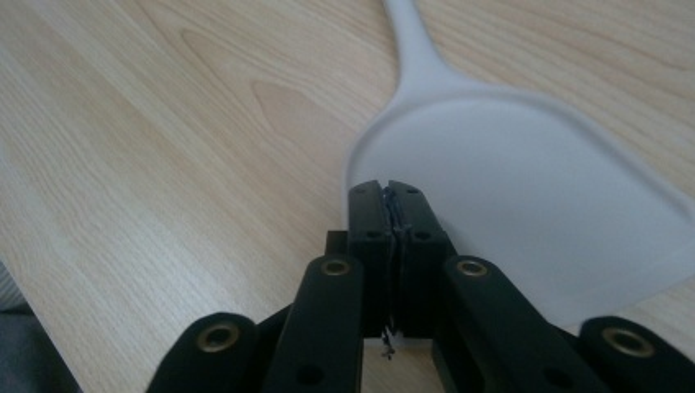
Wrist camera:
Please identify which of pixel (x=222, y=108) and pixel (x=194, y=311) is nearest the camera. -> Pixel (x=194, y=311).
Depth to pixel (x=223, y=35), please. No need to be exact. -> 19 cm.
What distance is pixel (x=438, y=18) from the camera at? No need to be exact. -> 18 cm.
